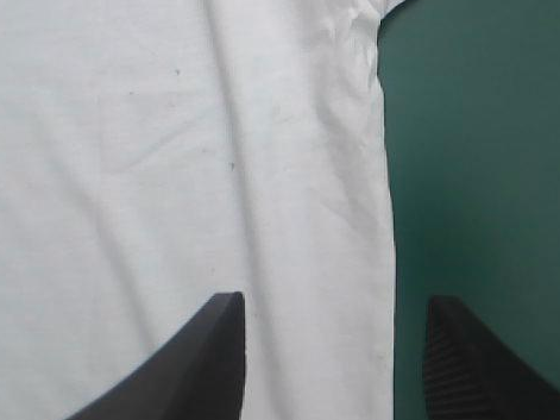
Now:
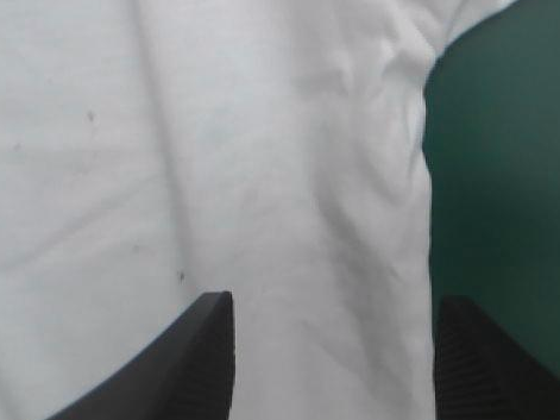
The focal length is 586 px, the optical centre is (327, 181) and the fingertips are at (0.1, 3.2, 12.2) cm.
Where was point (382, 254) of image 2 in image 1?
[355, 136]
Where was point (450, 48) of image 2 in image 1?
[388, 13]
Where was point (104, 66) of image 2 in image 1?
[186, 40]
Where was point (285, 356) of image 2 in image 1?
[299, 211]
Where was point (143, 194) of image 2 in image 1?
[209, 116]
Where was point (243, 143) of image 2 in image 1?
[271, 78]
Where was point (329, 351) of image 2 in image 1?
[326, 204]
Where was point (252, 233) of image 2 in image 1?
[277, 133]
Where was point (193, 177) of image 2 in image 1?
[241, 99]
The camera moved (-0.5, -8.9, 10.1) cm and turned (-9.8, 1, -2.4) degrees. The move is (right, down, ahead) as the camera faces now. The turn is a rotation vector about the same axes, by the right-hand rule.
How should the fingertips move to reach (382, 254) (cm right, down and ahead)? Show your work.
In image 1: (355, 136)
Lens distortion: small
With the camera's turn undone = (355, 136) rotated by (9.8, -1, 2.4) degrees = (349, 34)
Disparity in y = 34 − 254 = -220 px
Pixels from centre = 34 − 181 = -147 px
Depth = (focal length × move down − pixels from centre × move ahead) / disparity = (586 × (-8.9) − (-147) × 10.1) / (-220) = (-5215.4 − (-1484.7)) / (-220) = -3730.7 / (-220) = 17.0 cm
Right of the camera = (x − centre x) × depth / focal length = (382 − 327) × 17.0 / 586 = 1.6 cm
Down from the camera = (y − centre y) × depth / focal length = (254 − 181) × 17.0 / 586 = 2.1 cm
From the fingertips = (right, down, depth) − fingertips = (1.6, 2.1, 17.0) − (0.1, 3.2, 12.2) = (1.5, -1.1, 4.8) cm
Between the fingers? no
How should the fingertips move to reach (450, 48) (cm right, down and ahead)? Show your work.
In image 1: (388, 13)
Lens distortion: small
With the camera's turn undone = (388, 13) rotated by (9.8, -1, 2.4) degrees = (391, -99)
Disparity in y = -99 − 48 = -147 px
Pixels from centre = -99 − 181 = -280 px
Depth = (focal length × move down − pixels from centre × move ahead) / disparity = (586 × (-8.9) − (-280) × 10.1) / (-147) = (-5215.4 − (-2828)) / (-147) = -2387.4 / (-147) = 16.2 cm
Right of the camera = (x − centre x) × depth / focal length = (450 − 327) × 16.2 / 586 = 3.4 cm
Down from the camera = (y − centre y) × depth / focal length = (48 − 181) × 16.2 / 586 = -3.7 cm
From the fingertips = (right, down, depth) − fingertips = (3.4, -3.7, 16.2) − (0.1, 3.2, 12.2) = (3.3, -6.9, 4.0) cm
Between the fingers? no
